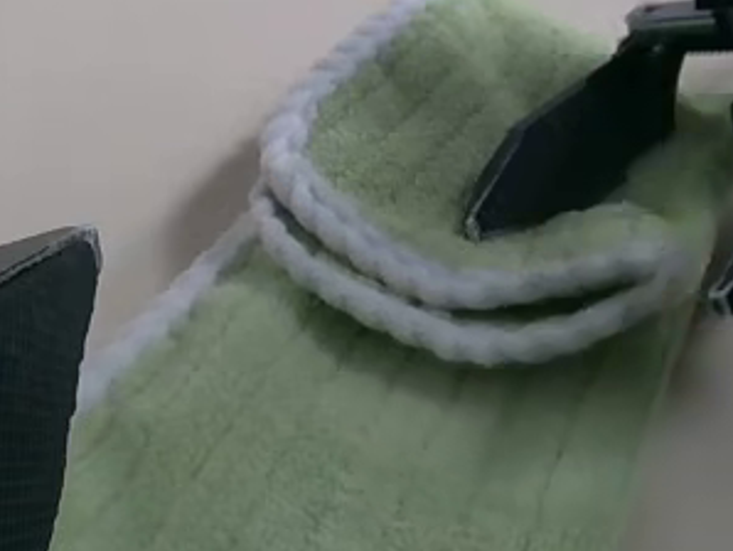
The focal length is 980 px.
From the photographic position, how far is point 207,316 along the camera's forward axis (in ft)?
0.715

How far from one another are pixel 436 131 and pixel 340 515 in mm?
115

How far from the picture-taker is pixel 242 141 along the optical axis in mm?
281

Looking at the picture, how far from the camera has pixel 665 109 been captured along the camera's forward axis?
0.269m

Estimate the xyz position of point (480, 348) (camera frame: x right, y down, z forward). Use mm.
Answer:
(25, 15, 211)

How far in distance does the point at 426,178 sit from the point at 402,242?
3.0 cm

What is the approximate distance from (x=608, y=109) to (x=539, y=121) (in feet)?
0.083

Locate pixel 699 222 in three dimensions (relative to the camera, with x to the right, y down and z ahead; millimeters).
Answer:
(87, -14, 253)

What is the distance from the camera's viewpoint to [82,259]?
0.097 m

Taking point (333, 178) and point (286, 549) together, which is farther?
point (333, 178)

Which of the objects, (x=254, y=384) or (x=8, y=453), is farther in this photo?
(x=254, y=384)

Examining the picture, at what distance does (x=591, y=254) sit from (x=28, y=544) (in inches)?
6.65

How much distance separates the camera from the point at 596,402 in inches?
8.43

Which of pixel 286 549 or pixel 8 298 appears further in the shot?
pixel 286 549

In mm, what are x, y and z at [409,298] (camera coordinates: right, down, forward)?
(10, 5, 219)

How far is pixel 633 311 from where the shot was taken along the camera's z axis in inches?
8.83

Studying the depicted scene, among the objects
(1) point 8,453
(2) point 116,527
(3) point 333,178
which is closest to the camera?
(1) point 8,453

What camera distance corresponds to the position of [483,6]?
29.8 cm

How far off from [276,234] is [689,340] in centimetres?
10.2

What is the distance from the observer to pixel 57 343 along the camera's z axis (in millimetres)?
90

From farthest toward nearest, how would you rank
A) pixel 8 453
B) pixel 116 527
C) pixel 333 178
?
1. pixel 333 178
2. pixel 116 527
3. pixel 8 453

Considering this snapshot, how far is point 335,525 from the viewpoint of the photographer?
18.4 centimetres

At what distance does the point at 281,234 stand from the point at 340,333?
2.7cm
